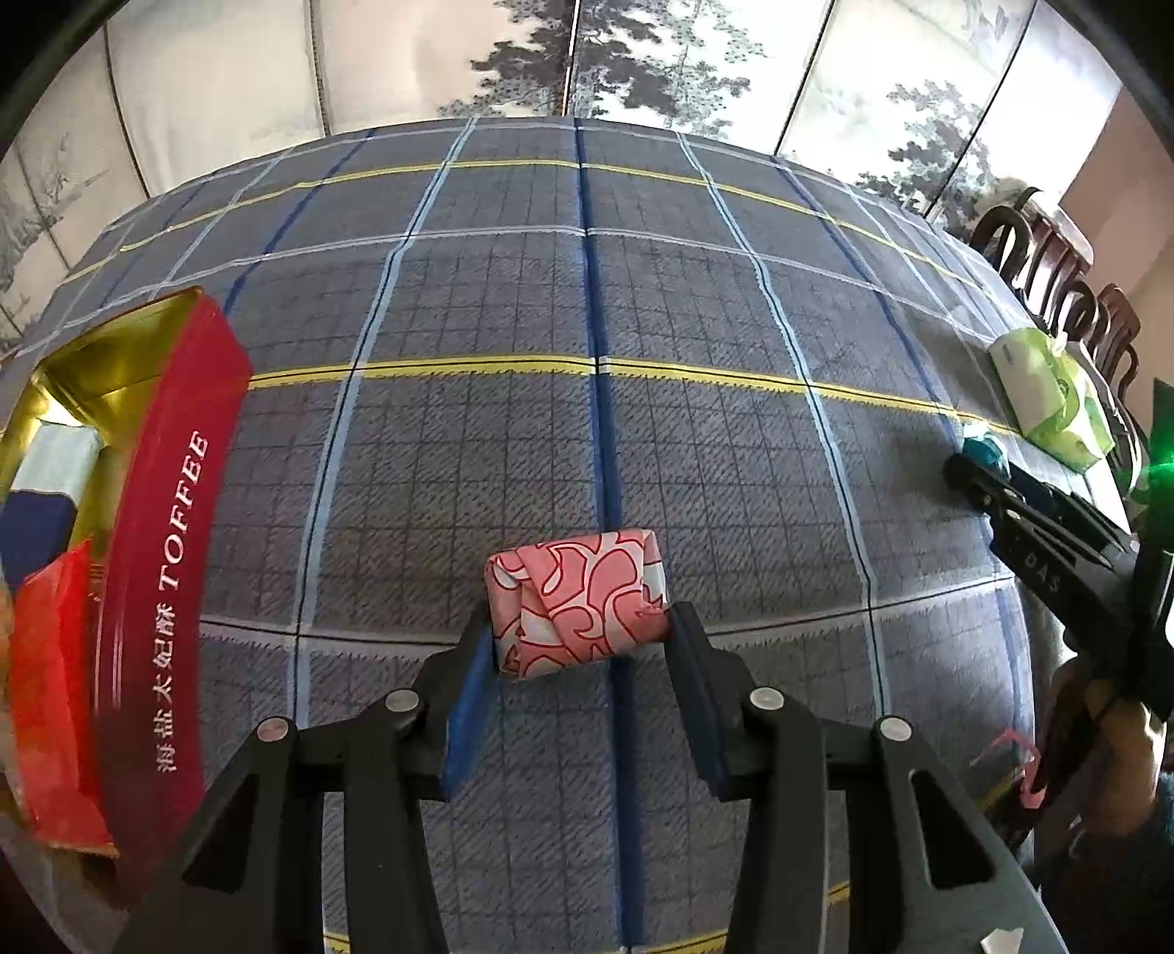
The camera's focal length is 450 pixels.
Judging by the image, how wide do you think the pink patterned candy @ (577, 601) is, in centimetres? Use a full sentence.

For the pink patterned candy @ (577, 601), the width is 3.1 centimetres.

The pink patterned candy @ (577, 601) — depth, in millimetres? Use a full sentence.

The camera is separated from the pink patterned candy @ (577, 601) by 107 millimetres.

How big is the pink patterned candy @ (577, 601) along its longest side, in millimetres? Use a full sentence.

The true length of the pink patterned candy @ (577, 601), not its pixel size, is 44 millimetres.

